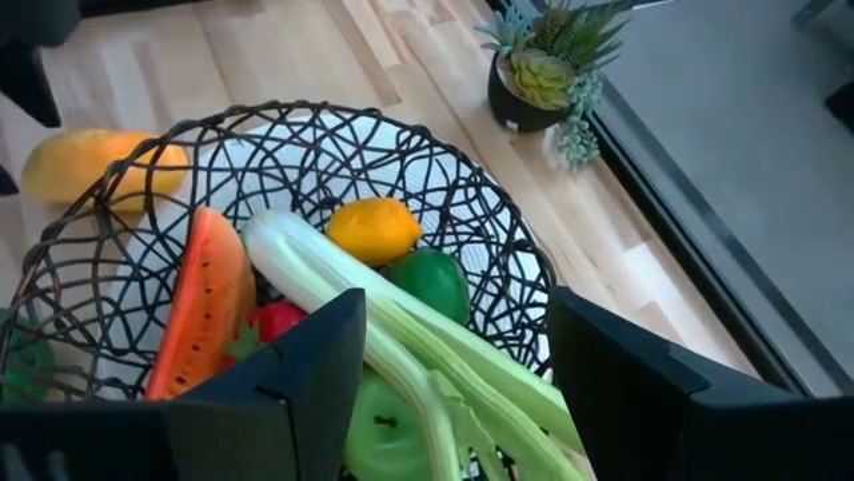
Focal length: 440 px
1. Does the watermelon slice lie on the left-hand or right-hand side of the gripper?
left
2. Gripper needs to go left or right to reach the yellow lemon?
left
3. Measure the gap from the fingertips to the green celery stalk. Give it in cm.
14.6 cm
